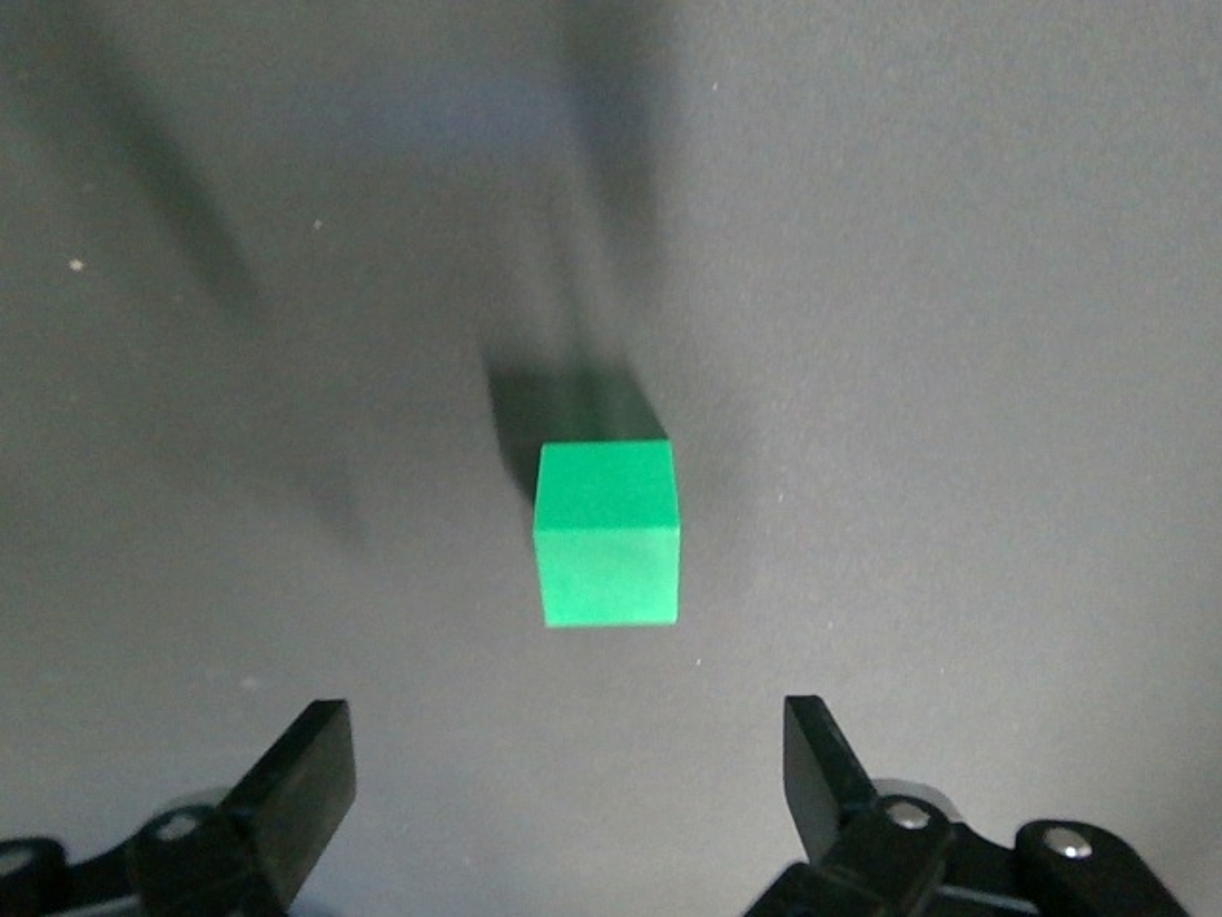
(1) Guess how far the green cube is from the lens. In millimetres, please. A rough figure will do.
Solution: Approximately 183 millimeters.
(2) Does the green cube measure less than 70 millimeters from side to side?
Solution: Yes
(3) What's the real length of the green cube, longest dimension, in millimetres? A rough figure will do.
Solution: 48 millimeters end to end.
